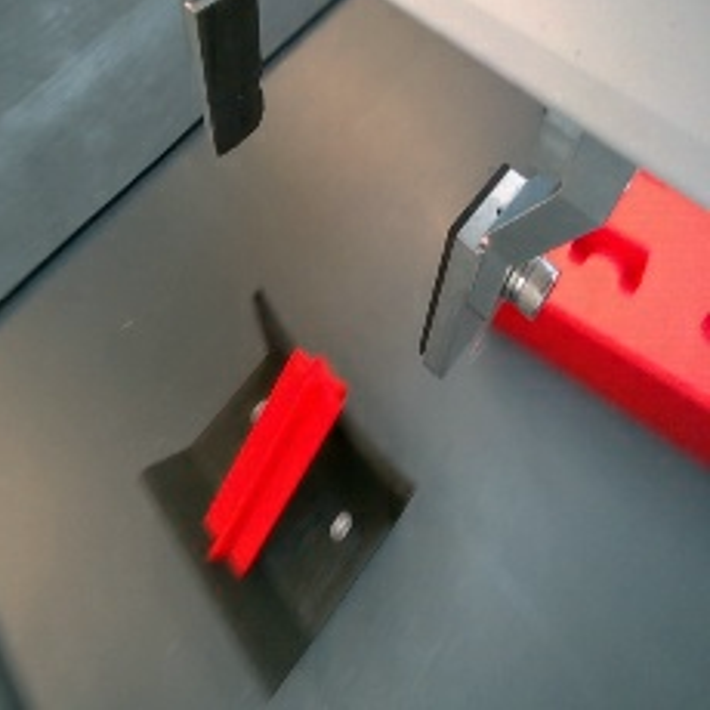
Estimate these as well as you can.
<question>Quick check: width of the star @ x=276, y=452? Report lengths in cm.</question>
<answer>~3.8 centimetres</answer>
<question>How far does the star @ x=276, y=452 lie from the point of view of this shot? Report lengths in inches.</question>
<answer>~10.3 inches</answer>
